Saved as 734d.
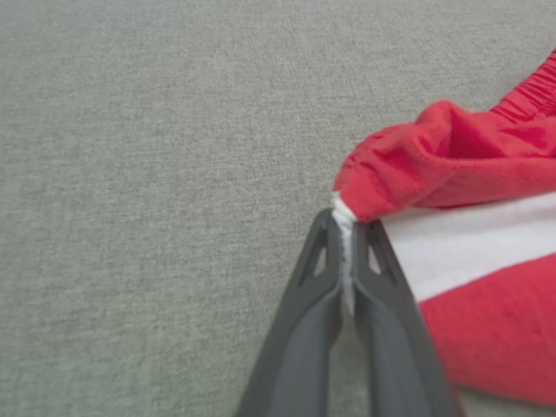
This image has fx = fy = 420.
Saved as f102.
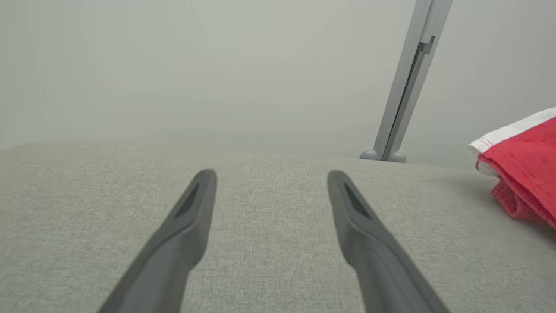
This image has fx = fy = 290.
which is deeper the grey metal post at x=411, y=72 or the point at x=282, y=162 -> The grey metal post at x=411, y=72.
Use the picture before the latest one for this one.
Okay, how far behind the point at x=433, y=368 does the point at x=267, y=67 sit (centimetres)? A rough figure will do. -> 14 cm.
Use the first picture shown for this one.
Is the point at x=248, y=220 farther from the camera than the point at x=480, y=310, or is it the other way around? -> The point at x=248, y=220.
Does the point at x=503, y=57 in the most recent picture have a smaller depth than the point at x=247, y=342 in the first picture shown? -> No.
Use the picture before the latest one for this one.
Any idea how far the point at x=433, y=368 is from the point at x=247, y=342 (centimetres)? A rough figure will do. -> 7 cm.
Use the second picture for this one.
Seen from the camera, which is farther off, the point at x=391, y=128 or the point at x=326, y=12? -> The point at x=391, y=128.
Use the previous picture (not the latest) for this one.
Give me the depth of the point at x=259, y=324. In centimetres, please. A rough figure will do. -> 12 cm.
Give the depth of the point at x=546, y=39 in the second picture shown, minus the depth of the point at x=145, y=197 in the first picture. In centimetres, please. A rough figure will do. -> 42 cm.
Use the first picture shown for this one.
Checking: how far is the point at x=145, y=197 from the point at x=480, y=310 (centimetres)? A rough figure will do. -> 11 cm.
